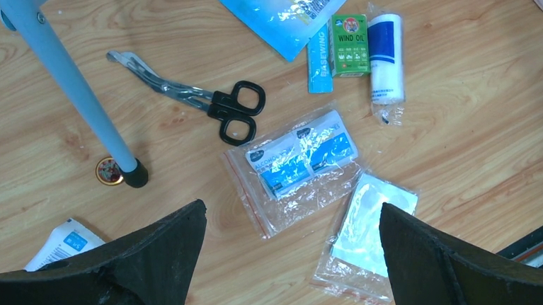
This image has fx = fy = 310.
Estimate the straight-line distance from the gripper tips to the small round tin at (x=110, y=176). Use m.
Around 0.199 m, I'd say.
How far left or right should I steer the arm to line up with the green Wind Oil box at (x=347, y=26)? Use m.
Close to 0.052 m right.
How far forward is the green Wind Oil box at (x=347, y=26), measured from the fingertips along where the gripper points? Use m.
Around 0.214 m to go.
